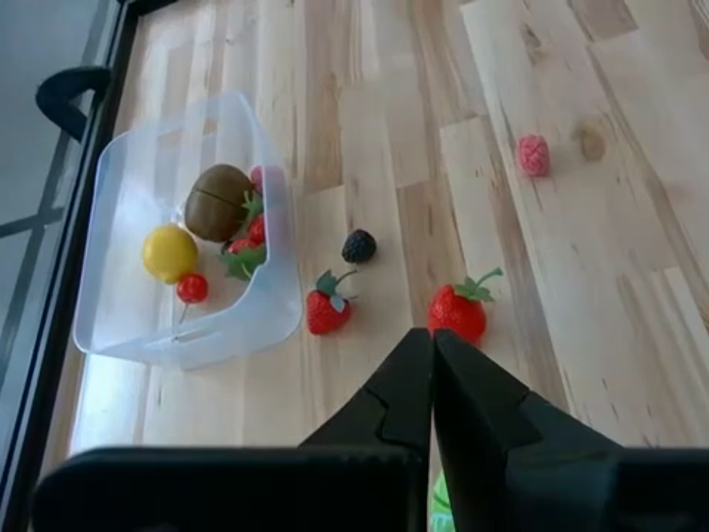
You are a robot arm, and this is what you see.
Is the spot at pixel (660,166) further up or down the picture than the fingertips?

Up.

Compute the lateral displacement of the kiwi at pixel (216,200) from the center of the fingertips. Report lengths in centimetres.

Left: 15.8 cm.

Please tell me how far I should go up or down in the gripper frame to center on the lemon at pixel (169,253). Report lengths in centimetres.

Down: 6.1 cm.

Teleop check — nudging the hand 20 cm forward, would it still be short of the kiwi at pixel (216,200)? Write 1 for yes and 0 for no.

1

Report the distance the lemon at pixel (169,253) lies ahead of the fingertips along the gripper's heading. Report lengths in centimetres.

Approx. 26.3 cm.

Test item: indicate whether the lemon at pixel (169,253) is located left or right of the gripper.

Left.

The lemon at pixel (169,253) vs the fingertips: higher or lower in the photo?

Higher.

